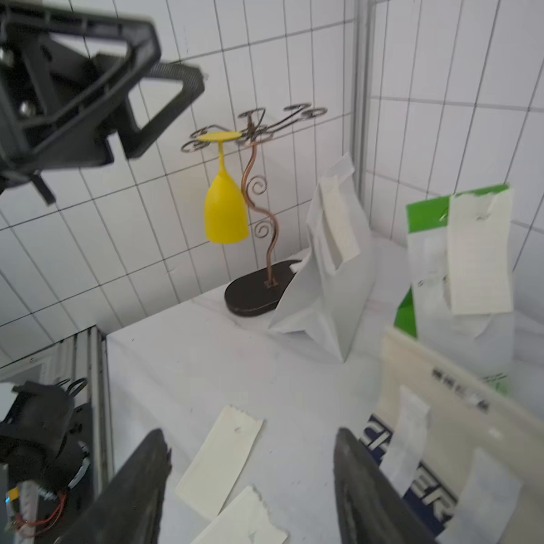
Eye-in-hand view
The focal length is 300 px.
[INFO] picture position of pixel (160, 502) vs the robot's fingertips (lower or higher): lower
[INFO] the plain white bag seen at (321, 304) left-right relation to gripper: right
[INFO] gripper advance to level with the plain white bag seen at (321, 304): 35 cm
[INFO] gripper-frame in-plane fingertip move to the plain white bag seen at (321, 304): 11 cm right and 18 cm down
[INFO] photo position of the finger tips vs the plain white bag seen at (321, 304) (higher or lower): lower
